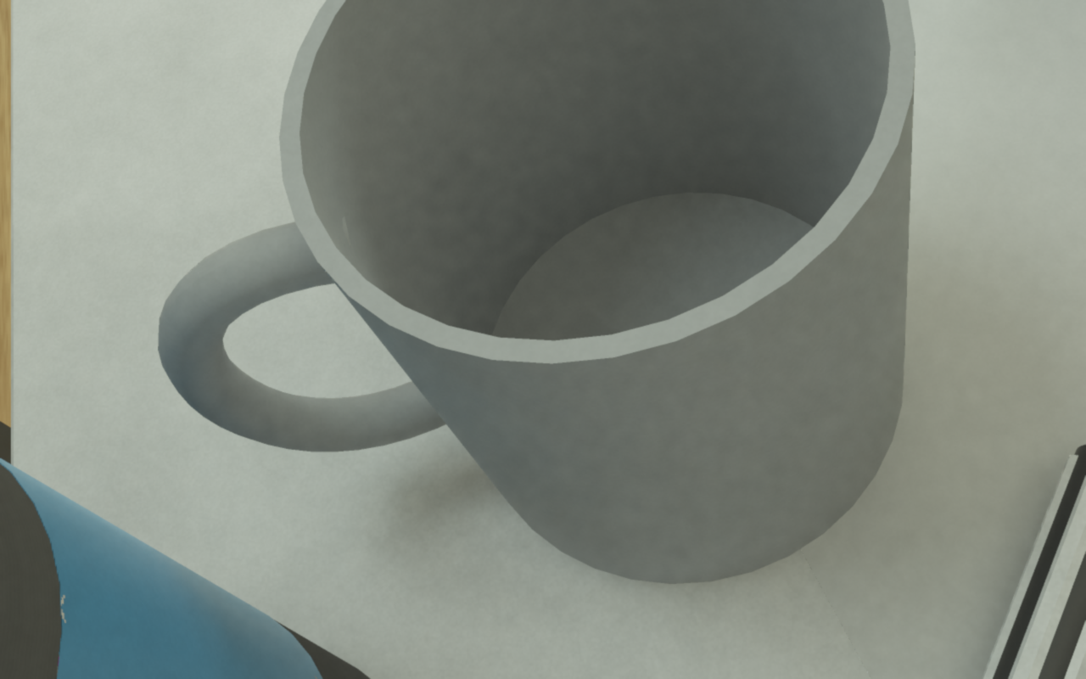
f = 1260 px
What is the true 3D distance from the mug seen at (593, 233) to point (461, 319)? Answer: Around 1.5 in.
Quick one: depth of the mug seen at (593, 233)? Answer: Around 10.4 in.
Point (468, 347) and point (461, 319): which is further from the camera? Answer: Point (461, 319).
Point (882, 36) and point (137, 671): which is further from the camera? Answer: Point (882, 36).
